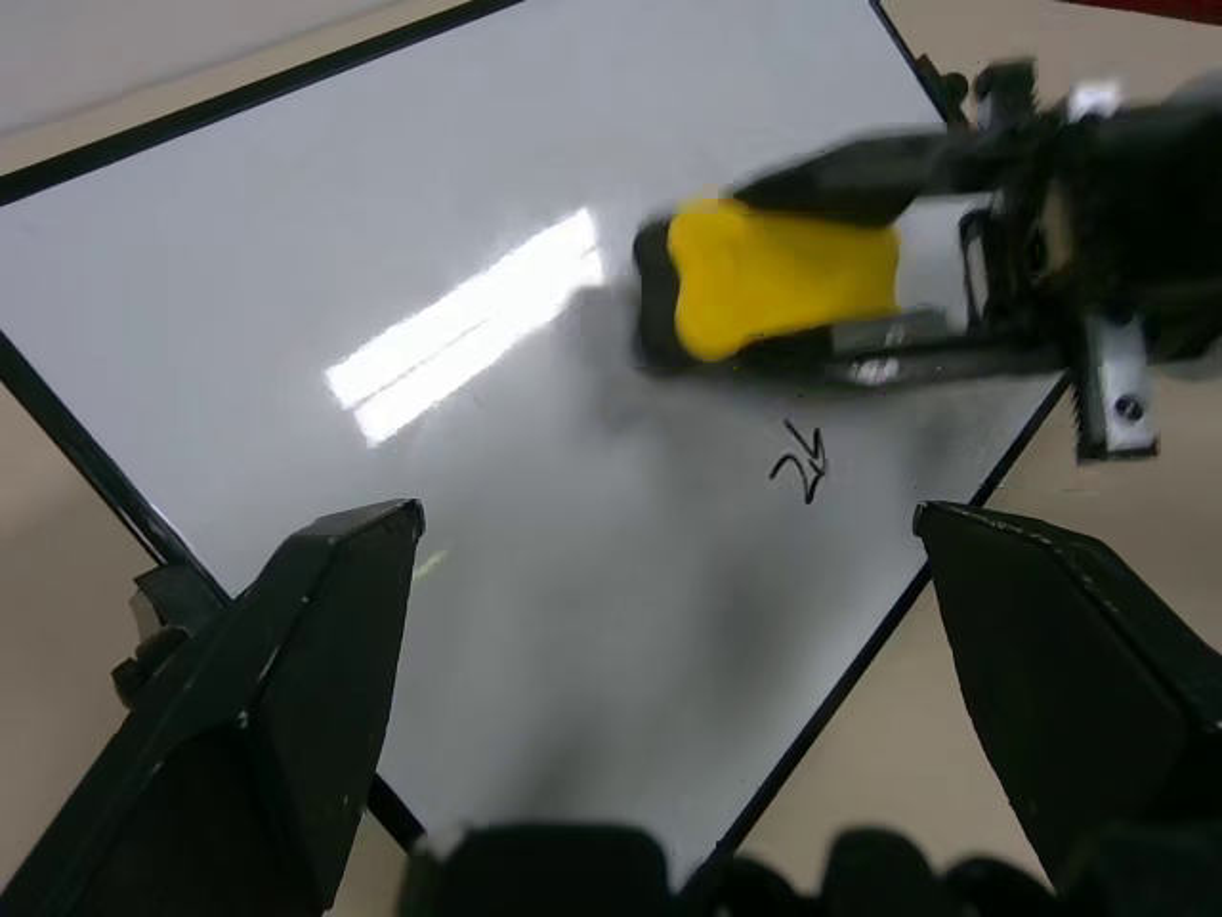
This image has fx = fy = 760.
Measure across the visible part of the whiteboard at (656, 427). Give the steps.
Actual size ≈ 19.1 cm
Endpoints: (352, 71), (853, 658)
Size in pixels = √((853 - 352)² + (658 - 71)²) = 772 px
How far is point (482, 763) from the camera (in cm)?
14.9
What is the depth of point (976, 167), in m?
0.171
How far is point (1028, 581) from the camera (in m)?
0.080
